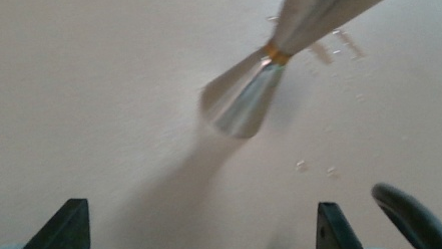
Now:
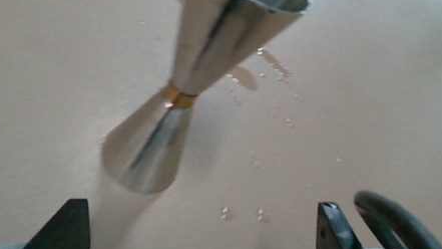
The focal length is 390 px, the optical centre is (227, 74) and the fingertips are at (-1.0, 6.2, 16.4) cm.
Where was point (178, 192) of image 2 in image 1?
[261, 142]
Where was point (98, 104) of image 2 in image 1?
[197, 60]
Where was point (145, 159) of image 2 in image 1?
[240, 106]
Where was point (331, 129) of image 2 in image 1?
[399, 109]
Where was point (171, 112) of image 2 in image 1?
[268, 68]
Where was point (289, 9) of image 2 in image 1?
out of view
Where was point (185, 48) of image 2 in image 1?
[291, 11]
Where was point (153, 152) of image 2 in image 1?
[247, 101]
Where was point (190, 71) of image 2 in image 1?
[293, 32]
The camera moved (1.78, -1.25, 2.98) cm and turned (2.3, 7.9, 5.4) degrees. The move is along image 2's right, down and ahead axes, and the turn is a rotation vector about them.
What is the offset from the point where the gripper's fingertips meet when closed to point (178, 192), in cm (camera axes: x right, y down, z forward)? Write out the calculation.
Same point in image 1: (261, 142)
Lens distortion: small
With the camera's turn undone = (261, 142) rotated by (-2.3, -7.9, -5.4) degrees = (214, 157)
Shift in x = 214 - 178 = 36 px
Pixels from centre = 214 - 227 = -13 px
Depth = (focal length · move right - pixels from centre · move ahead) / shift = (390 · 1.78 - (-13) · 2.98) / 36 = (694.2 - (-38.74)) / 36 = 732.94 / 36 = 20.4 cm
Right of the camera = (x - centre x) · depth / focal length = (178 - 227) · 20.4 / 390 = -2.6 cm
Down from the camera = (y - centre y) · depth / focal length = (192 - 74) · 20.4 / 390 = 6.2 cm
Offset = (right, down, depth) - fingertips = (-2.6, 6.2, 20.4) - (-1.0, 6.2, 16.4) = (-1.6, 0.0, 4.0) cm
If I closed now, would that point be between the fingertips? no
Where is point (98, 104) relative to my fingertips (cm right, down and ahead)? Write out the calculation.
Same point in image 1: (197, 60)
Lens distortion: small
With the camera's turn undone = (197, 60) rotated by (-2.3, -7.9, -5.4) degrees = (142, 81)
Shift in x = 142 - 98 = 44 px
Pixels from centre = 142 - 227 = -85 px
Depth = (focal length · move right - pixels from centre · move ahead) / shift = (390 · 1.78 - (-85) · 2.98) / 44 = (694.2 - (-253.3)) / 44 = 947.5 / 44 = 21.5 cm
Right of the camera = (x - centre x) · depth / focal length = (98 - 227) · 21.5 / 390 = -7.1 cm
Down from the camera = (y - centre y) · depth / focal length = (104 - 74) · 21.5 / 390 = 1.7 cm
Offset = (right, down, depth) - fingertips = (-7.1, 1.7, 21.5) - (-1.0, 6.2, 16.4) = (-6.1, -4.5, 5.1) cm
If I closed now, would that point be between the fingertips? no
